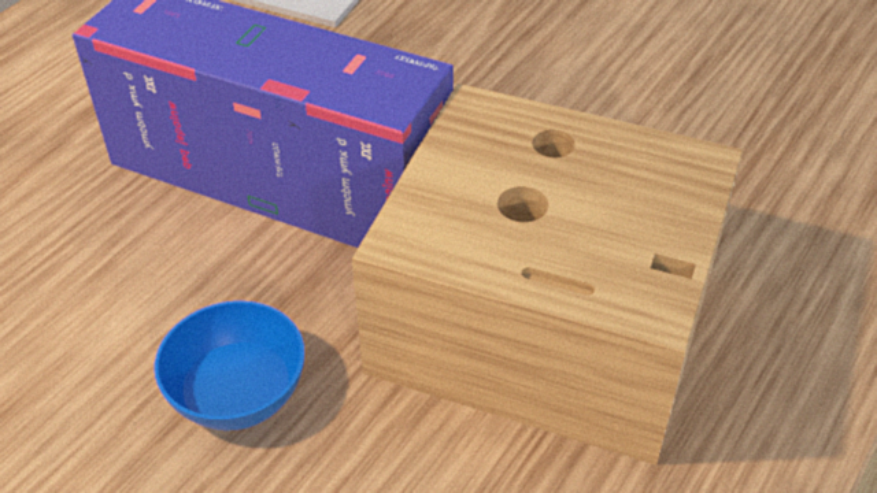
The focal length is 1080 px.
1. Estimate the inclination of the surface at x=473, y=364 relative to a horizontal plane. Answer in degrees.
90
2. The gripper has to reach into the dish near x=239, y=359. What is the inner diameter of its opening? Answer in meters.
0.063
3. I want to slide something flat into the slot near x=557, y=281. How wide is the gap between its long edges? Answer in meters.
0.006
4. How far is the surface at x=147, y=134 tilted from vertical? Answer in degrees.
0
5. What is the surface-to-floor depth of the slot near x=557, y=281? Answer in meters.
0.004
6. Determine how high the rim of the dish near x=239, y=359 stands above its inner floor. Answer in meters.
0.020
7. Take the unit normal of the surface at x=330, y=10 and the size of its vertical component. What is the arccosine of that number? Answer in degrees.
0
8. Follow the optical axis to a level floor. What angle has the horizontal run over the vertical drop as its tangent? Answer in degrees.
44
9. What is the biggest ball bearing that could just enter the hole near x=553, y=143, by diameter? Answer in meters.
0.020
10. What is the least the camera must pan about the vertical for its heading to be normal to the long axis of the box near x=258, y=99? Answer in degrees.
25
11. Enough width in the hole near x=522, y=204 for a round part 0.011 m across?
yes
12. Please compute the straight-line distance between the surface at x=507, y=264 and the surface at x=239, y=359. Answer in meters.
0.143
